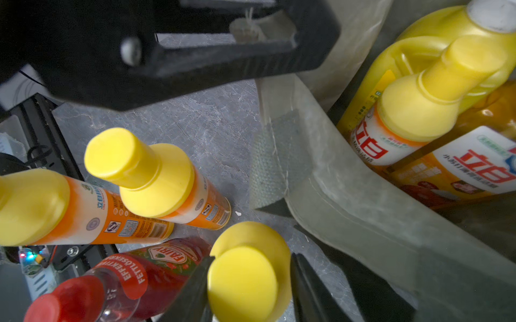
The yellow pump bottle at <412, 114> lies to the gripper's right.
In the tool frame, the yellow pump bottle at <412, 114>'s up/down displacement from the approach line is 0.057 m up.
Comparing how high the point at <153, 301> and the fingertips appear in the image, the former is lower.
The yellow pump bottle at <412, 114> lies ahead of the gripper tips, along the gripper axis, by 0.070 m.
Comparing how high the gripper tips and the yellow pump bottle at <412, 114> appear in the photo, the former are lower.
